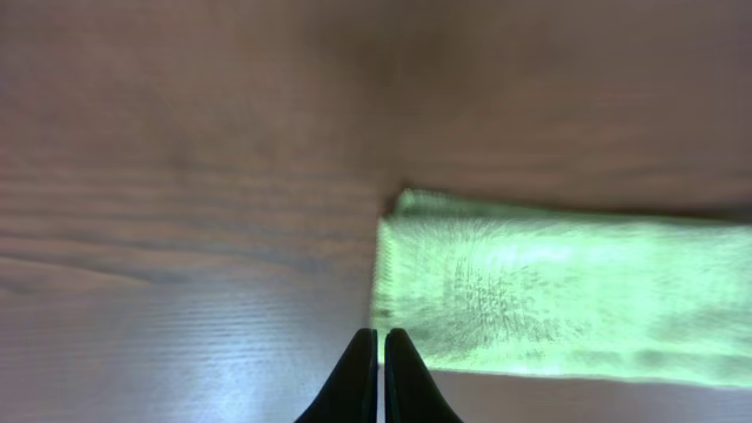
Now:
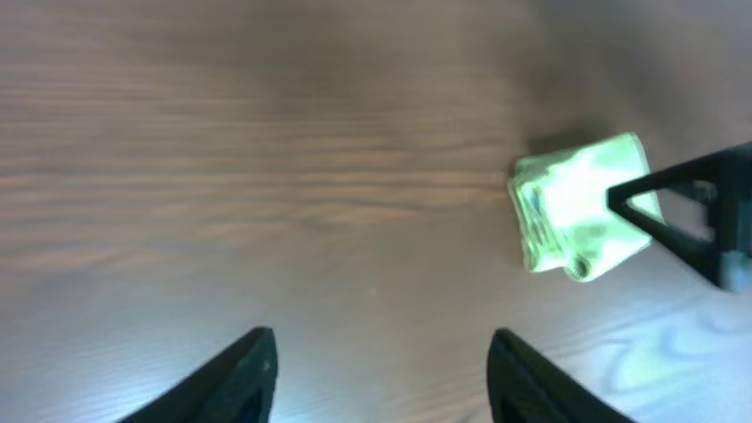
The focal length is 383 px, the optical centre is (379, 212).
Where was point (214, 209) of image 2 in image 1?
[342, 227]
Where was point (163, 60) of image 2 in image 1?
[311, 65]
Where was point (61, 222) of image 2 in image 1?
[203, 224]
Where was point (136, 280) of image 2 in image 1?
[262, 290]
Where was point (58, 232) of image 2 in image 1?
[199, 233]
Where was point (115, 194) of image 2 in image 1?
[252, 201]
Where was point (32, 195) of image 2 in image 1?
[181, 195]
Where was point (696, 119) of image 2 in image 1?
out of view
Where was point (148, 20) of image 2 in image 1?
[301, 23]
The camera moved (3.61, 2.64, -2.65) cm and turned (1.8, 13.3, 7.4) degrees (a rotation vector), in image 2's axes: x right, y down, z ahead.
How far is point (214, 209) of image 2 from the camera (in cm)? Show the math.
Same point in image 1: (342, 227)
Lens distortion: small
Corrected for the turn = (342, 227) rotated by (-1.8, -13.3, -7.4) degrees = (252, 251)
Parallax in y = 251 - 209 = 42 px
Pixels from centre = 251 - 212 = 39 px
Depth = (focal length * move down - pixels from centre * move ahead) / parallax = (383 * 2.64 - 39 * (-2.65)) / 42 = (1011.12 - (-103.35)) / 42 = 1114.47 / 42 = 26.5 cm
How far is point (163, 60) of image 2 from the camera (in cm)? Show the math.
Same point in image 1: (311, 65)
Lens distortion: small
Corrected for the turn = (311, 65) rotated by (-1.8, -13.3, -7.4) degrees = (196, 84)
Parallax in x = 196 - 163 = 33 px
Pixels from centre = 196 - 379 = -183 px
Depth = (focal length * move right - pixels from centre * move ahead) / parallax = (383 * 3.61 - (-183) * (-2.65)) / 33 = (1382.63 - 484.95) / 33 = 897.68 / 33 = 27.2 cm
